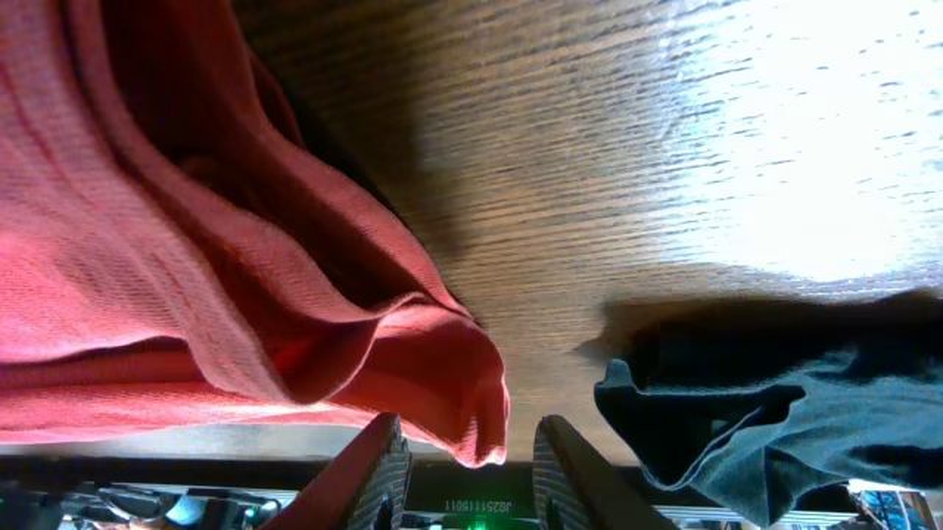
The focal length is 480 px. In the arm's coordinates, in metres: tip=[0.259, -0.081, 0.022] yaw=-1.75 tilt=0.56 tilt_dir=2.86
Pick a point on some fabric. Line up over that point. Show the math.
Fabric: pixel (224, 295)
Where the gripper would land: (476, 294)
Error right in the image ≈ -0.029 m
Error up in the image ≈ 0.048 m
Image right, in the arm's axes = (cos(yaw), sin(yaw)) = (cos(-1.75), sin(-1.75)) = (-0.178, -0.984)
Image up, in the arm's axes = (-sin(yaw), cos(yaw)) = (0.984, -0.178)
Move = error right × image right + error up × image up = -0.029 × (-0.178, -0.984) + 0.048 × (0.984, -0.178) = (0.052, 0.020) m
Goal = tip + move = (0.259, -0.081) + (0.052, 0.020) = (0.311, -0.061) m
Distance to move = √(0.052² + 0.020²) = 0.056 m
Already lined up (within 0.02 m)? 0.056 ≥ 0.02, so no
